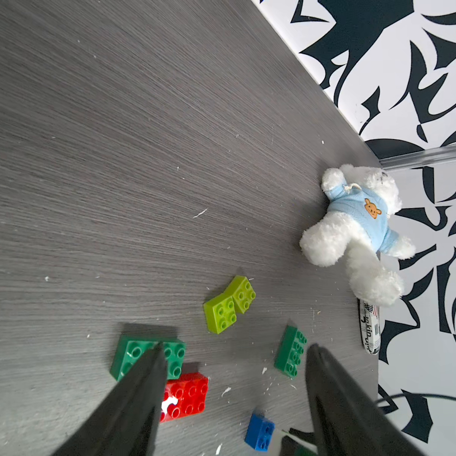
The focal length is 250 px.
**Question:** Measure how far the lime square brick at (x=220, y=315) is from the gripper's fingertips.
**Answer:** Around 20.7cm

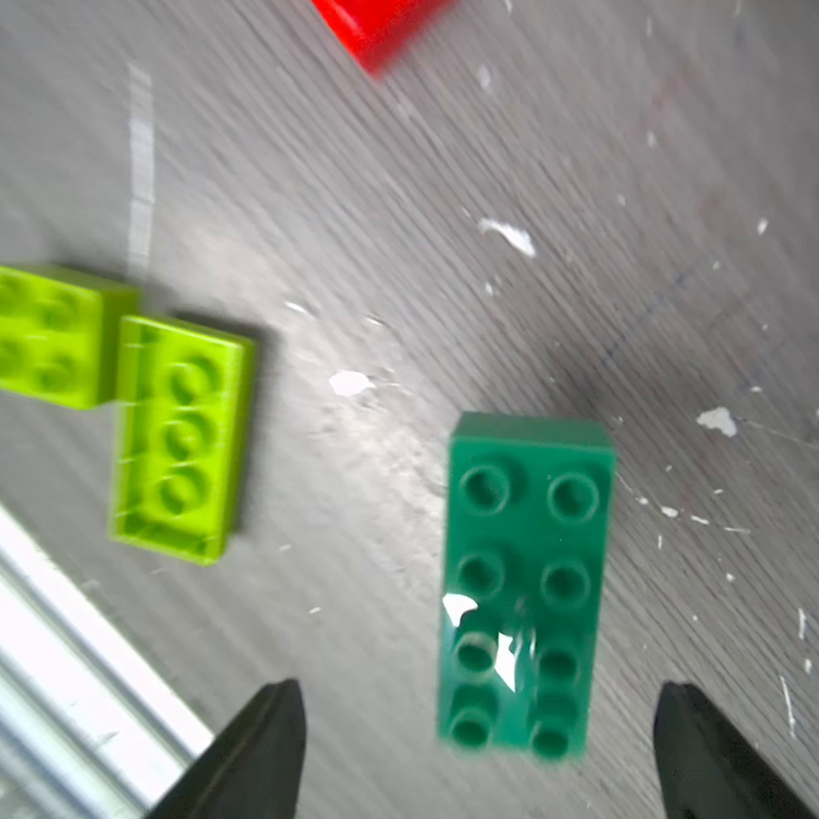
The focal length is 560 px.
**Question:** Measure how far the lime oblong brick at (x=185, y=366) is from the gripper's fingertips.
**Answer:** Around 12.0cm

